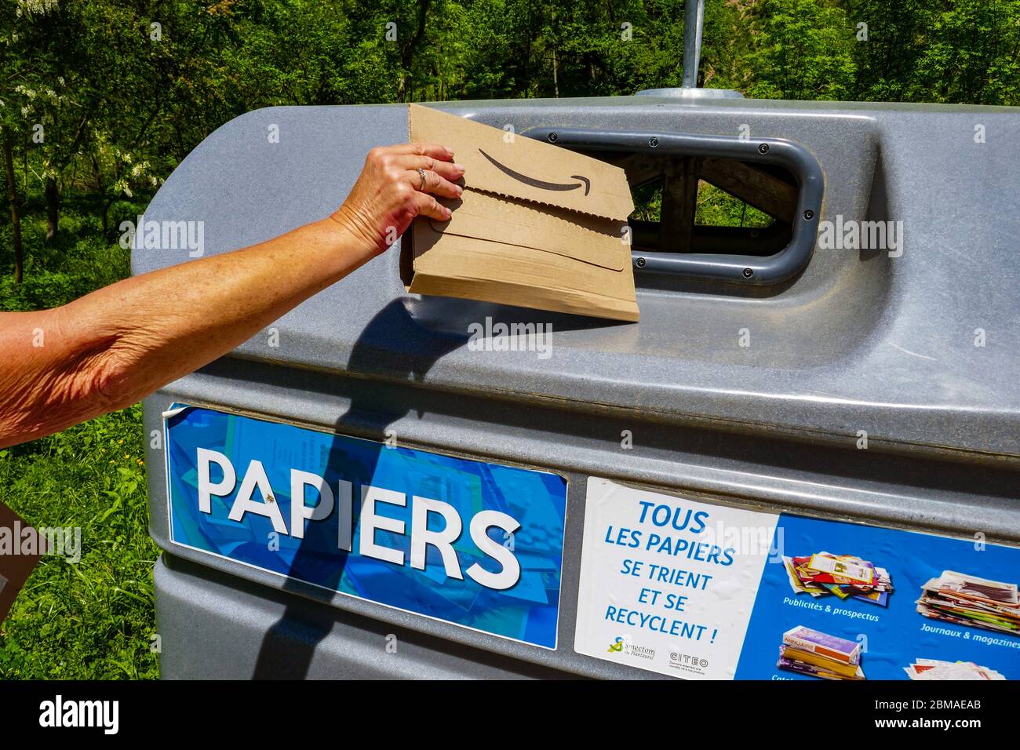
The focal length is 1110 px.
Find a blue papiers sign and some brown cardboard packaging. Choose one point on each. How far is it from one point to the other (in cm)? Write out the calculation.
Blue papiers sign: at (370, 520), depth ≈ 115.4 cm
Brown cardboard packaging: at (523, 224), depth ≈ 115.5 cm
Difference across the image ≈ 34.8 cm
Depth difference = 115.5 − 115.4 = 0.1 cm
Distance = √(difference across the image² + depth difference²) = √(34.8² + 0.1²) = 34.8 cm
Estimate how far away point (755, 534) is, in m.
1.03
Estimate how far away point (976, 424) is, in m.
0.97
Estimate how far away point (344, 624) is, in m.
1.23
